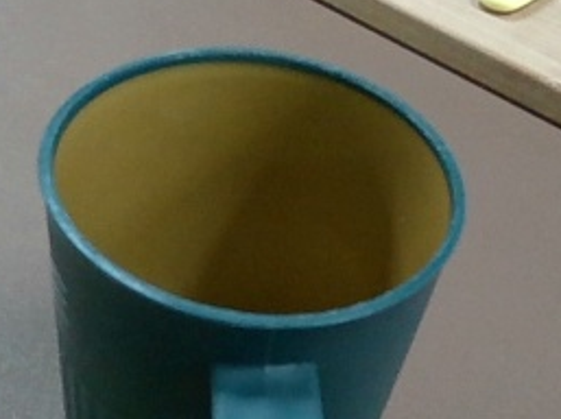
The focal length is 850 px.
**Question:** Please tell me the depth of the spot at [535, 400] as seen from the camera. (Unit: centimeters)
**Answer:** Approximately 25.3 cm

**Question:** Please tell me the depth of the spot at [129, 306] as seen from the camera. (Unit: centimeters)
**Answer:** Approximately 13.7 cm

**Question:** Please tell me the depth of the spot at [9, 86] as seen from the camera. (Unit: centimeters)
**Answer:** Approximately 33.8 cm

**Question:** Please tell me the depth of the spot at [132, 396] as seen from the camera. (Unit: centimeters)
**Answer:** Approximately 15.3 cm

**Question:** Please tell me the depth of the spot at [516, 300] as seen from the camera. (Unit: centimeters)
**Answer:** Approximately 28.6 cm

